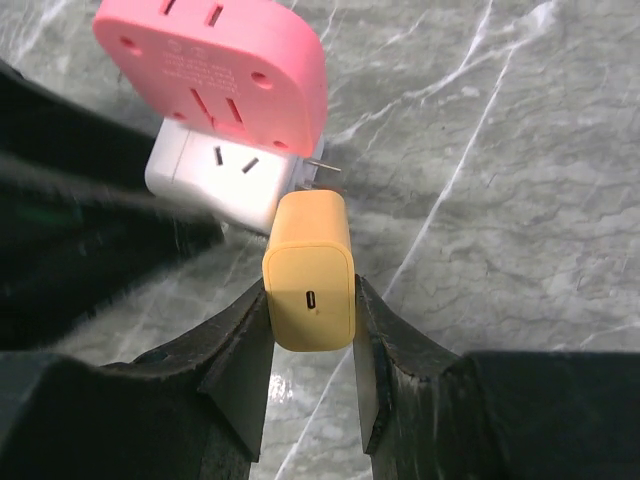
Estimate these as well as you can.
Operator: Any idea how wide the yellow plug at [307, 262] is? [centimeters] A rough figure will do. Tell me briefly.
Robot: The yellow plug at [307, 262]: about 3 centimetres.
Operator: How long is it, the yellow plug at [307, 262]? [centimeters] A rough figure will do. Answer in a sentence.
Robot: I make the yellow plug at [307, 262] about 6 centimetres.
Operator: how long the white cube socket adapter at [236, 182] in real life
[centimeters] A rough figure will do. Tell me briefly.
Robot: About 6 centimetres, I think.
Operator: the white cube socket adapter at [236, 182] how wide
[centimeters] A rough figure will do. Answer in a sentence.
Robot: I'd say 3 centimetres.
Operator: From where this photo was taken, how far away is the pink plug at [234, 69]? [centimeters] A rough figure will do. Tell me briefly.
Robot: Approximately 11 centimetres.
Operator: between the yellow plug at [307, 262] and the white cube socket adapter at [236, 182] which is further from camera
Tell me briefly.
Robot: Looks like the white cube socket adapter.
